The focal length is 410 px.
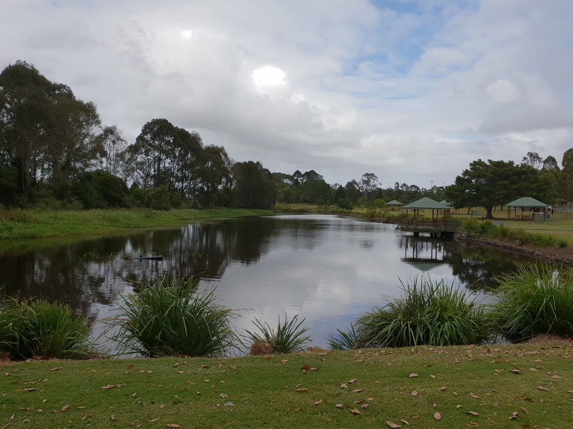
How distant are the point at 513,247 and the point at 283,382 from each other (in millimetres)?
26201

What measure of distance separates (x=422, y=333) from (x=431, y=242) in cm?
2886

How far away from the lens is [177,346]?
6070mm

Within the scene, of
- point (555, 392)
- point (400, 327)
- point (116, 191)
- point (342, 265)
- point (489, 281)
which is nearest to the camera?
point (555, 392)

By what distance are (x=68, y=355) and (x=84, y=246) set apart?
1748 centimetres

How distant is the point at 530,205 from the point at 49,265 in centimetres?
4332

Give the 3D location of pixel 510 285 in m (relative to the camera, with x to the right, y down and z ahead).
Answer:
(4.63, 1.47, 8.48)

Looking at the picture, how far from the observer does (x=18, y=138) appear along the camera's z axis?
33.8 meters

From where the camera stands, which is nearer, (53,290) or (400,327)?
(400,327)

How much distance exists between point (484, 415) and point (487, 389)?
645 millimetres

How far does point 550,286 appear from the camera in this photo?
7387mm

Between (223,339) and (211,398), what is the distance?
8.87ft

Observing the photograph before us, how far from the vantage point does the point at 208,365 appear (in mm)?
4992

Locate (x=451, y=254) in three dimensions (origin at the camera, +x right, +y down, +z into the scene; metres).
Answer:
(10.25, 2.51, 25.38)

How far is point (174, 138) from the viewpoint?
64.7 m

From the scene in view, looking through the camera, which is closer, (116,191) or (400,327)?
(400,327)

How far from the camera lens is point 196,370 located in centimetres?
479

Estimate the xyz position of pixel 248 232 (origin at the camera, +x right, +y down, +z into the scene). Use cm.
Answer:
(-332, 155, 3603)

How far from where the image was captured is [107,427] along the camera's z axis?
3.30m

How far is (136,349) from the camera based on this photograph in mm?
6301

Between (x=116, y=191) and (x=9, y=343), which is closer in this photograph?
(x=9, y=343)

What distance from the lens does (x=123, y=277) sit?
46.6 feet

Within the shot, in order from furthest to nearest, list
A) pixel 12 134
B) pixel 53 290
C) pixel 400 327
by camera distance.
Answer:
pixel 12 134
pixel 53 290
pixel 400 327
